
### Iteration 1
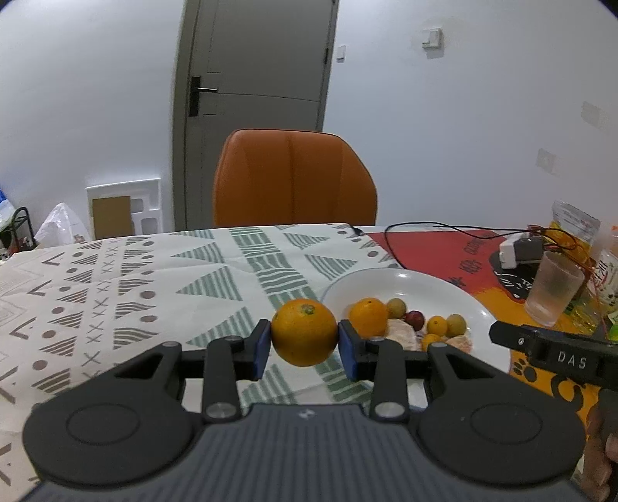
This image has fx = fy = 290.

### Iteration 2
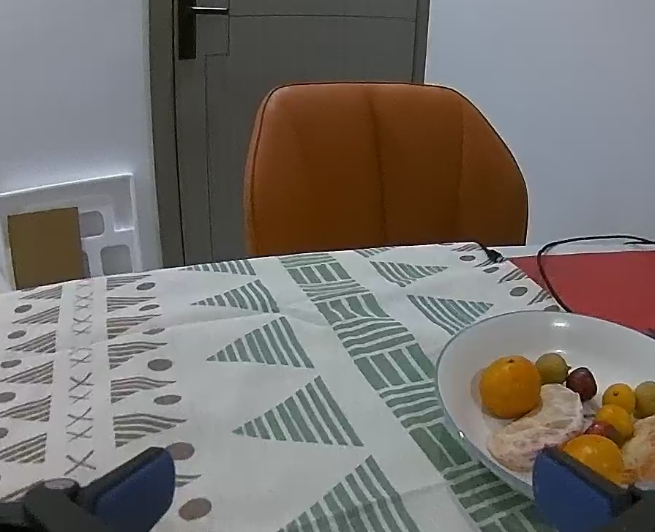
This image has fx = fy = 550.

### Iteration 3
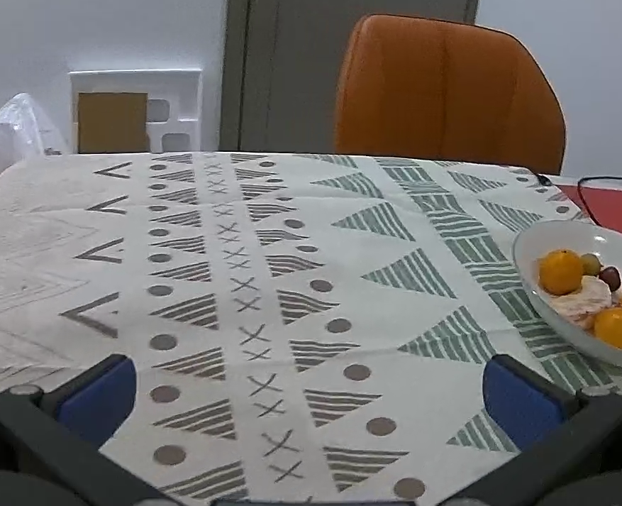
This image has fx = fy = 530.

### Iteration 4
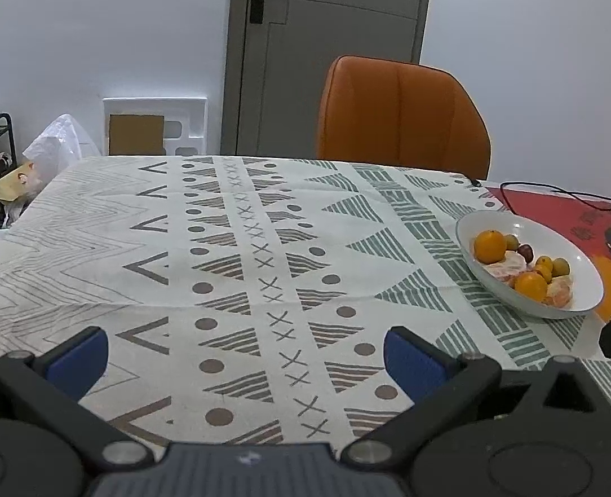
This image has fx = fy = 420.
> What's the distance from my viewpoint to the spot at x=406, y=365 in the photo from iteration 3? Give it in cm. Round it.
36
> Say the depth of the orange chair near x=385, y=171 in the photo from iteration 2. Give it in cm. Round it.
87
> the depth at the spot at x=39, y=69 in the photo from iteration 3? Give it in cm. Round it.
158
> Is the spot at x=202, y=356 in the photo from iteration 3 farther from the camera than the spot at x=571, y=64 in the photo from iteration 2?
no
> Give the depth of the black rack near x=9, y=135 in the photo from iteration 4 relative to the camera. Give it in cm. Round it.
153
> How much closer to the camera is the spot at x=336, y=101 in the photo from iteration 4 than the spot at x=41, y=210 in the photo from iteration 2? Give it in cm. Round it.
71
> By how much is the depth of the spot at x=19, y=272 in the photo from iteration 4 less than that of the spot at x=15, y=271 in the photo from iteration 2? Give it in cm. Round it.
122
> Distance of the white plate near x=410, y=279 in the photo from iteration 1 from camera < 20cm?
no
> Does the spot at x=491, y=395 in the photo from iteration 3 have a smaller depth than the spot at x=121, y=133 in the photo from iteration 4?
yes
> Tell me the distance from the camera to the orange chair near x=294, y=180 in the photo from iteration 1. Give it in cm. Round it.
79
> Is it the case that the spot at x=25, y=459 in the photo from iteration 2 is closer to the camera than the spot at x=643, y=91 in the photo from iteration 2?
yes
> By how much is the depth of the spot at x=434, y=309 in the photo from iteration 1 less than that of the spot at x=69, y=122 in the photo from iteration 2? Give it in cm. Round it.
120
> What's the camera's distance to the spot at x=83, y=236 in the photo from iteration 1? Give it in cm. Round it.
123
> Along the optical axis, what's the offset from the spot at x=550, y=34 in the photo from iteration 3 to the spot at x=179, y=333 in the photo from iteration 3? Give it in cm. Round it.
-99
